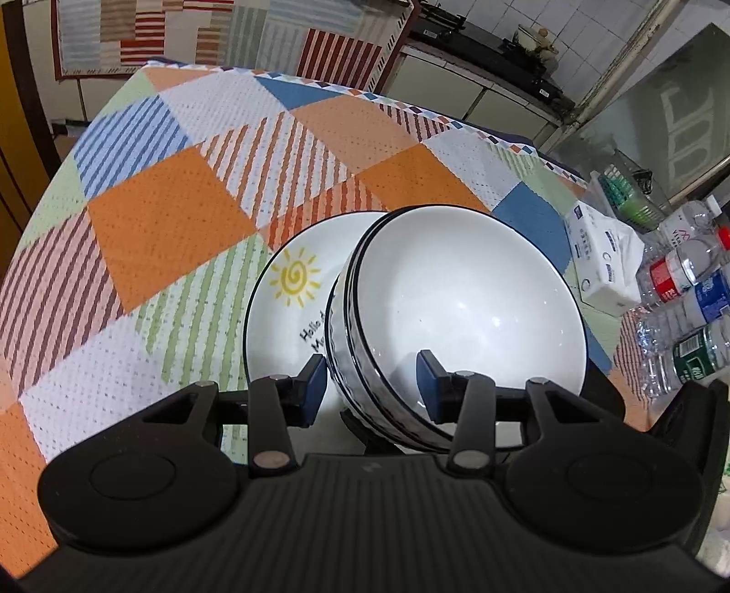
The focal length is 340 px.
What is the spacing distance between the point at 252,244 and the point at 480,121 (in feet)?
4.145

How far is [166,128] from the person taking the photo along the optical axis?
0.291 meters

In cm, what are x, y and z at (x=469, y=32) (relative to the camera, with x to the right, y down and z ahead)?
(39.9, -98.8, 104.2)

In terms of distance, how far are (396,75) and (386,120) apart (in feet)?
2.754

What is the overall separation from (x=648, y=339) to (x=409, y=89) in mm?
1112

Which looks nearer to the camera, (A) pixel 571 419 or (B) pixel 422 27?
(A) pixel 571 419

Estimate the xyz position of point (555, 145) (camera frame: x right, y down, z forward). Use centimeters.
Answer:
(68.3, -49.8, 104.0)

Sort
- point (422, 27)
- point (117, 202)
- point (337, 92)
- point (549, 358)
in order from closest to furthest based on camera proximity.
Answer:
point (549, 358)
point (117, 202)
point (337, 92)
point (422, 27)

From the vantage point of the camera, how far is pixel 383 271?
0.514 ft

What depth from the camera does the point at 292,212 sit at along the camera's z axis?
0.292 m

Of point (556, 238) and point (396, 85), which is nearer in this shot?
point (556, 238)

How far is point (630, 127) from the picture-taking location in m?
0.765

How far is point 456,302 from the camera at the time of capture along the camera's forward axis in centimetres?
17.9

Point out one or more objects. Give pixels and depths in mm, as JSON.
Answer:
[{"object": "yellow sun drawing", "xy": [294, 278], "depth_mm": 219}, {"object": "tablecloth", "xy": [160, 219], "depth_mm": 245}, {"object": "tissue pack", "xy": [602, 260], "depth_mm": 349}]

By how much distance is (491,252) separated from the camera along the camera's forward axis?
0.174 metres

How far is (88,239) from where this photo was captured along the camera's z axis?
0.212 metres

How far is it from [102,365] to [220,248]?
13.1cm

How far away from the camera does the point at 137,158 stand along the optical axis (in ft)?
0.864
